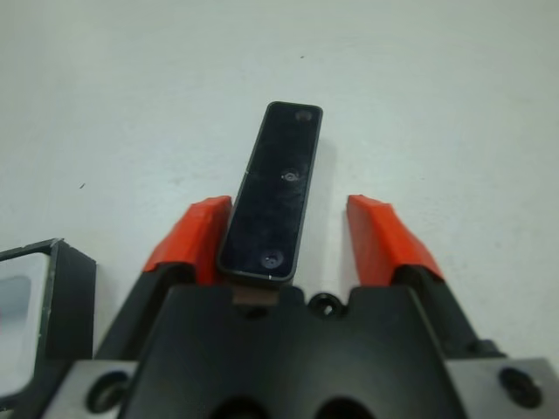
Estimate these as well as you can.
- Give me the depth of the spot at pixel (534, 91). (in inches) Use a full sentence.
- The spot at pixel (534, 91) is at a depth of 6.6 in.
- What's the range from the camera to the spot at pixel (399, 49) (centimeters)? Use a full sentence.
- The camera sees the spot at pixel (399, 49) at a depth of 18.3 cm.
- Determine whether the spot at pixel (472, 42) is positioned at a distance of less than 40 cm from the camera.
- Yes.
